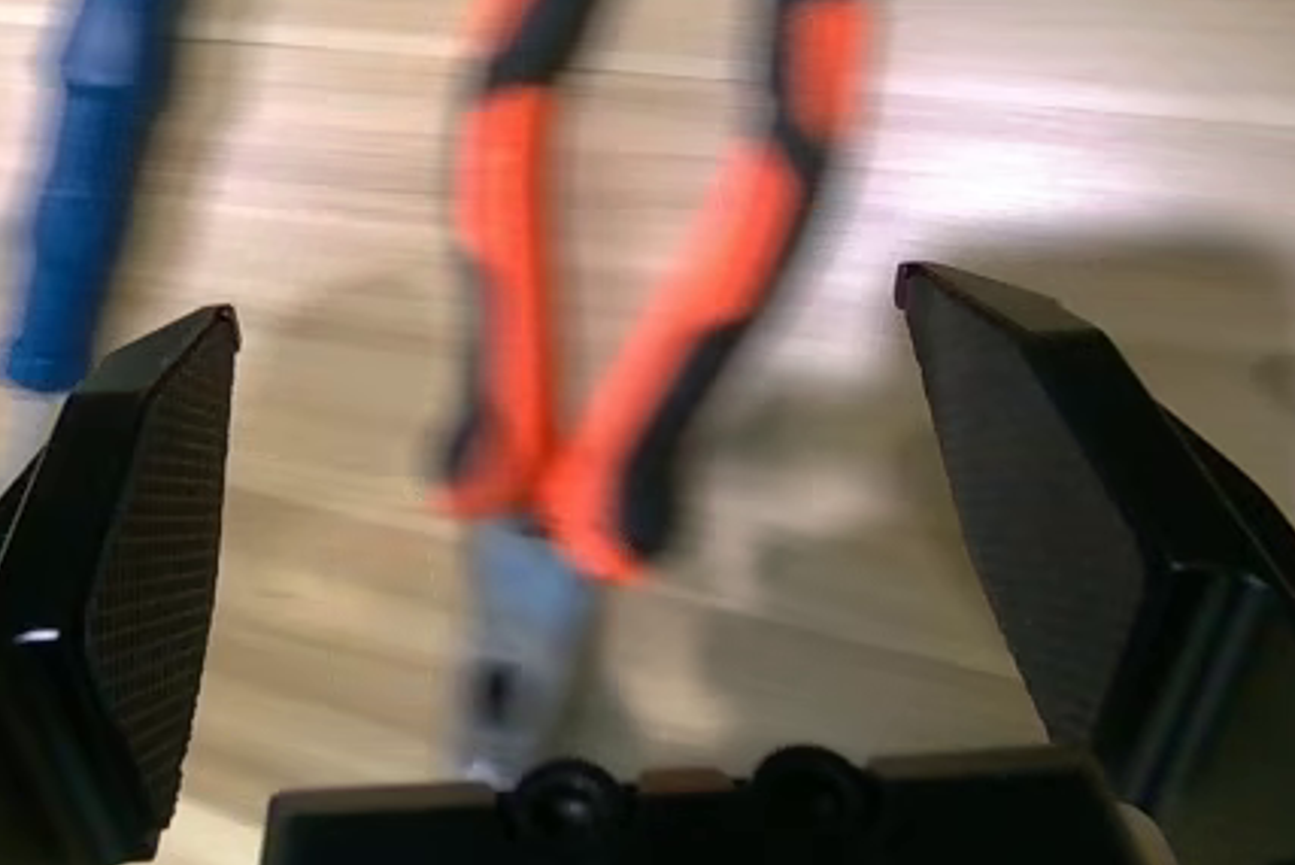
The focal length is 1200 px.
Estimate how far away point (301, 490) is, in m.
0.209
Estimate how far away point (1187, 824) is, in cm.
8.2
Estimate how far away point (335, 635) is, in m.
0.204
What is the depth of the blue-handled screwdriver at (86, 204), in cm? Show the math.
Real span ~ 1.7 cm
Endpoints: (34, 194), (129, 213)
Apparent span = sqrt((129 - 34)**2 + (213 - 194)**2) = 97 px
Depth = focal length * real span / apparent span = 1200 * 1.7 / 97 = 21.0 cm
